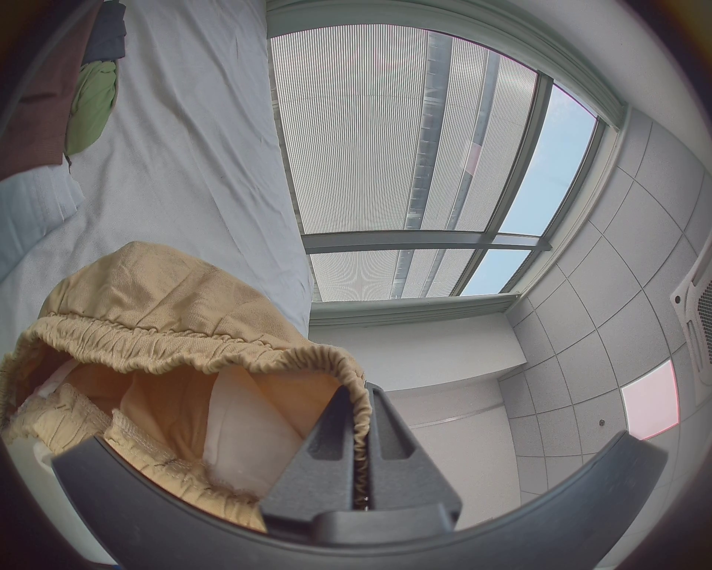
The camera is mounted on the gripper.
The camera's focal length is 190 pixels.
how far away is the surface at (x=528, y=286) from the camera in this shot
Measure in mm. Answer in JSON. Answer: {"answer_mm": 1950}
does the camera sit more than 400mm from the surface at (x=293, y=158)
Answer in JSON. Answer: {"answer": true}
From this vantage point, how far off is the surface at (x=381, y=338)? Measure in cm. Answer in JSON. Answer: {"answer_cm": 218.7}
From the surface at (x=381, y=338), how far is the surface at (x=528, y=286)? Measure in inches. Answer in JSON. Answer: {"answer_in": 79.7}
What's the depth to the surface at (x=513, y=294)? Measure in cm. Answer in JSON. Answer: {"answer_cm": 211.5}
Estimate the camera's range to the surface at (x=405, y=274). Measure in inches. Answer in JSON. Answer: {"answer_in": 71.8}
